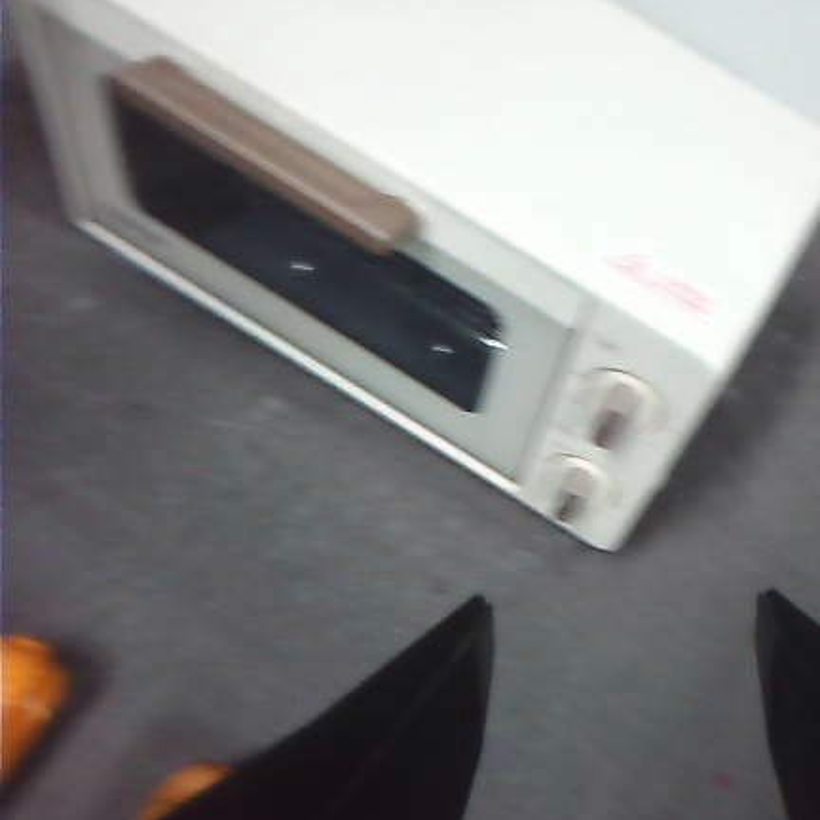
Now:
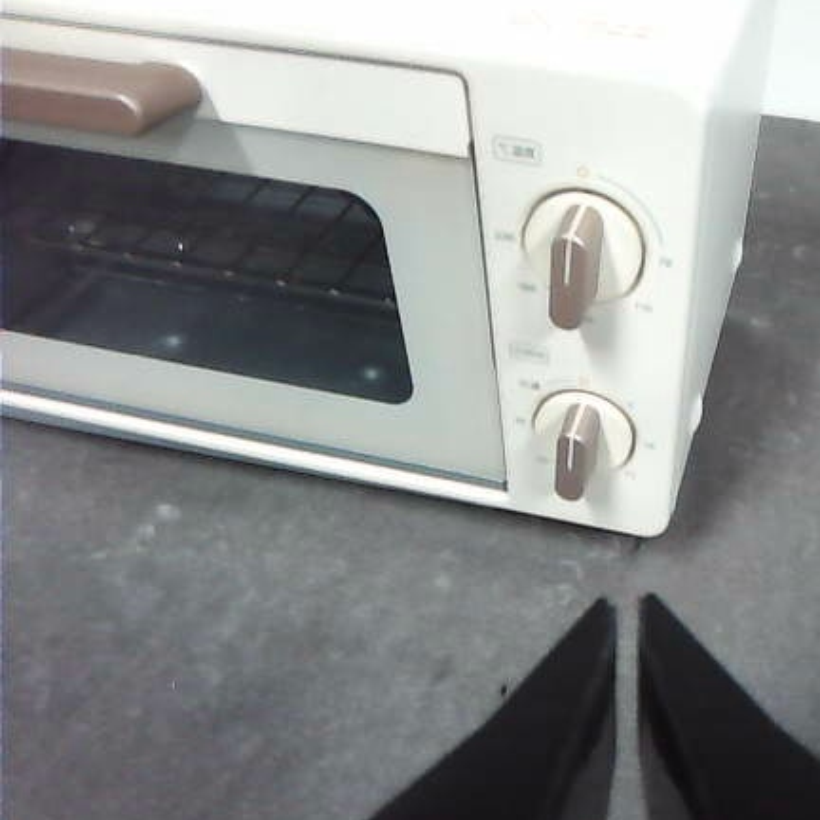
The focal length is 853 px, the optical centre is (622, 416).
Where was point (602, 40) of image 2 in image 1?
[677, 305]
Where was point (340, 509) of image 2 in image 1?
[396, 446]
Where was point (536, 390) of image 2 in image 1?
[560, 448]
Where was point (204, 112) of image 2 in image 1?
[420, 236]
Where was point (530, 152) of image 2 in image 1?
[610, 347]
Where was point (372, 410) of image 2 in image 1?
[448, 407]
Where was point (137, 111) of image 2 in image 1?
[387, 241]
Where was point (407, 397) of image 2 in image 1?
[474, 412]
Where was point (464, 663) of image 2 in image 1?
[454, 586]
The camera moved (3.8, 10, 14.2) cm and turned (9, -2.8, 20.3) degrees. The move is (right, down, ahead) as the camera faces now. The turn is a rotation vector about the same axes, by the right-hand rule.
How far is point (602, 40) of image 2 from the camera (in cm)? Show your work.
In image 1: (677, 305)
Lens distortion: small
Corrected for the turn = (677, 305) rotated by (-9, 2.8, -20.3) degrees = (699, 417)
Disparity in y = 417 − 40 = 377 px
Pixels from centre = 417 − 416 = 1 px
Depth = (focal length × move down − pixels from centre × move ahead) / disparity = (853 × 10 − 1 × 14.2) / 377 = (8530 − 14.2) / 377 = 8515.8 / 377 = 22.6 cm
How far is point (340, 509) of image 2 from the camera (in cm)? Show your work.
In image 1: (396, 446)
Lens distortion: small
Corrected for the turn = (396, 446) rotated by (-9, 2.8, -20.3) degrees = (483, 649)
Disparity in x = 483 − 340 = 143 px
Pixels from centre = 483 − 622 = -139 px
Depth = (focal length × move right − pixels from centre × move ahead) / disparity = (853 × 3.8 − (-139) × 14.2) / 143 = (3241.4 − (-1973.8)) / 143 = 5215.2 / 143 = 36.5 cm
